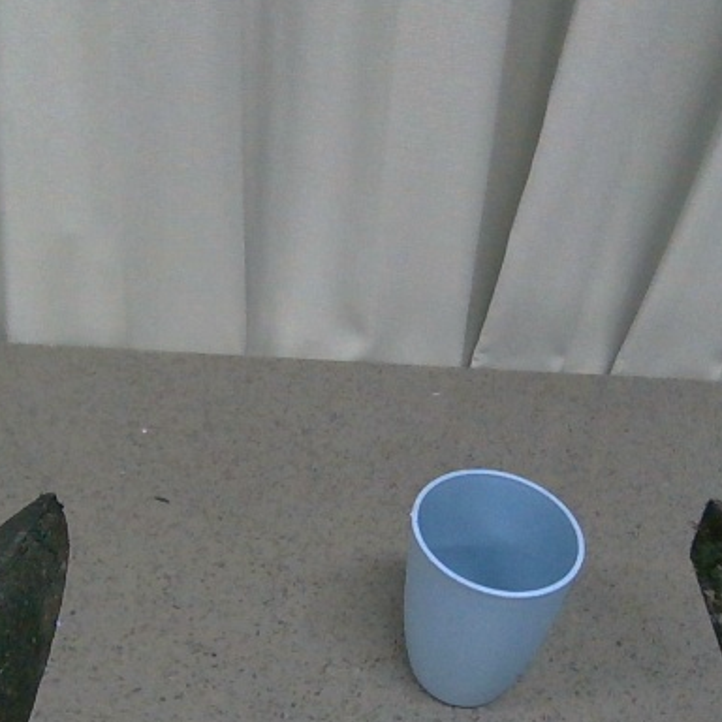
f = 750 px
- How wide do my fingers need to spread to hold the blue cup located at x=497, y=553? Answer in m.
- 0.070 metres.
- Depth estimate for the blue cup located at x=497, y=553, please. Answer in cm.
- 39.2 centimetres.
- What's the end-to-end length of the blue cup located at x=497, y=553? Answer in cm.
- 11.7 centimetres.
